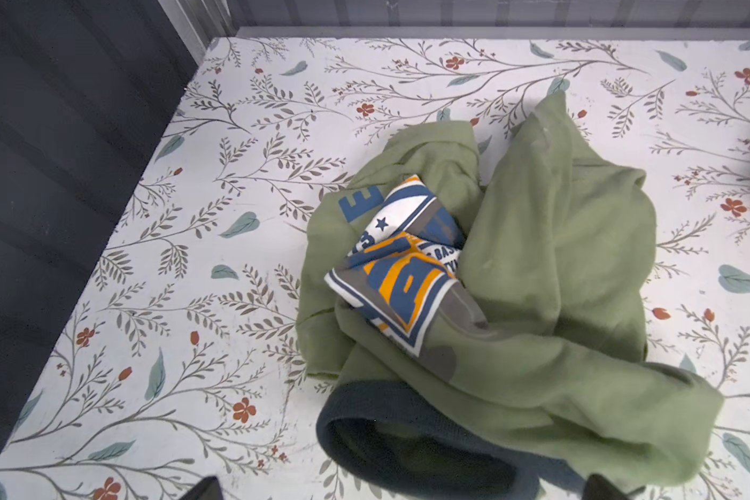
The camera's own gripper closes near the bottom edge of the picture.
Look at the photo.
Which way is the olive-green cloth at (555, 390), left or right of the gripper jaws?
Right, I think.

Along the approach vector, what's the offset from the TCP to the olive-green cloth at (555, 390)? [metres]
0.041 m.

